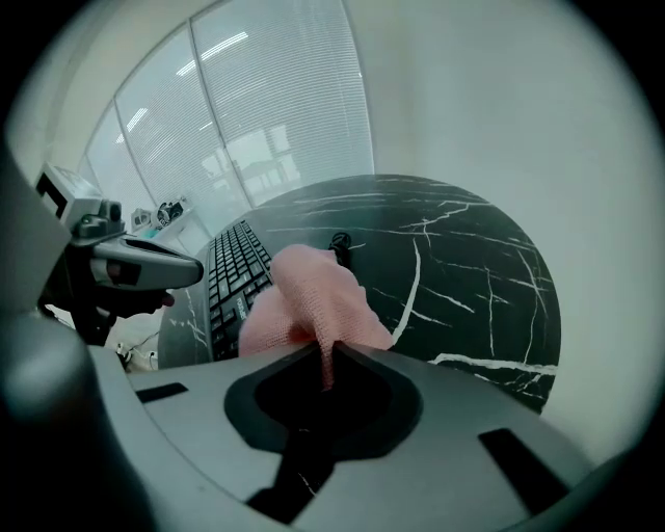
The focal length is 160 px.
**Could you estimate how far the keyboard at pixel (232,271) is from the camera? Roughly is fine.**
approximately 23 cm

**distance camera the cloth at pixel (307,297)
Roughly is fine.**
approximately 11 cm

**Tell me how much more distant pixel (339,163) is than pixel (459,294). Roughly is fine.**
approximately 92 cm

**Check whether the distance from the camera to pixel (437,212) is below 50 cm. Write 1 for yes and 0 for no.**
1

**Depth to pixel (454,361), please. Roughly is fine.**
approximately 10 cm

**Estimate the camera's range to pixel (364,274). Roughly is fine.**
approximately 20 cm

